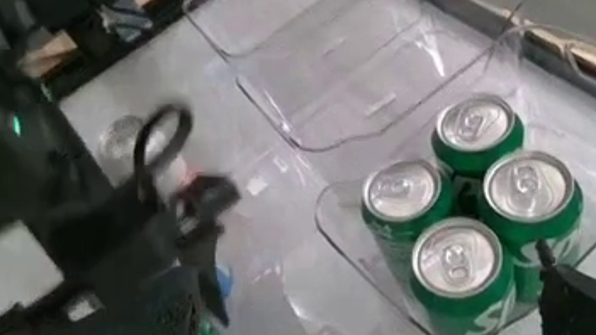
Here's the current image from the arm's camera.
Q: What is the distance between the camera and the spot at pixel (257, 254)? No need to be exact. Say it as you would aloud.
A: Fifty-five centimetres.
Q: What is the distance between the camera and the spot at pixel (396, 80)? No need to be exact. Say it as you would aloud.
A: Sixty-two centimetres.
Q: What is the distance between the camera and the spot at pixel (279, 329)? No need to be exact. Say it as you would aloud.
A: Forty-nine centimetres.
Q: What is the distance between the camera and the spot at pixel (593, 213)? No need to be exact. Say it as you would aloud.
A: Forty-five centimetres.
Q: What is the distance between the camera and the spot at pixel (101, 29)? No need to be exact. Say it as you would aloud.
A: Eighty-four centimetres.
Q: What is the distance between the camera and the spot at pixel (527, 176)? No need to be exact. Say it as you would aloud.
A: Thirty-five centimetres.
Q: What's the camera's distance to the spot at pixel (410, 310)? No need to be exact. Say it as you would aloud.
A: Forty-five centimetres.
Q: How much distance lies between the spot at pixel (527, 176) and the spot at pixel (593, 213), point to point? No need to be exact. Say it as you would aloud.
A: Fifteen centimetres.
